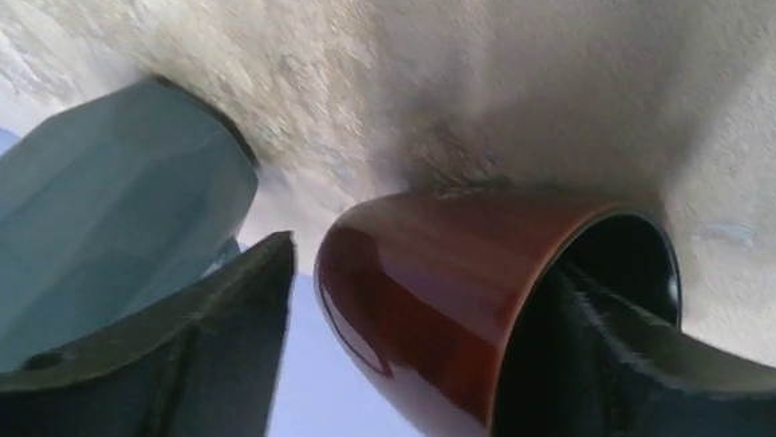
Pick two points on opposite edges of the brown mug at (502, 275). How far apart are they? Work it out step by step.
Physical size ≈ 6.9 cm
Edges: (371, 381), (599, 198)
Size in pixels = √((599 - 371)² + (381 - 198)²) = 292 px
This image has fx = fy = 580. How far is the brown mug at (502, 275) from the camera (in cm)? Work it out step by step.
Depth = focal length · physical size / size in pixels = 580 · 6.9 / 292 = 13.7 cm
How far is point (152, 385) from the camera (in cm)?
7.2
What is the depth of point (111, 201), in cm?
16.9
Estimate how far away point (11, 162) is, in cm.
17.3
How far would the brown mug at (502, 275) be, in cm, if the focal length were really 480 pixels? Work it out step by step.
Depth = focal length · physical size / size in pixels = 480 · 6.9 / 292 = 11.3 cm
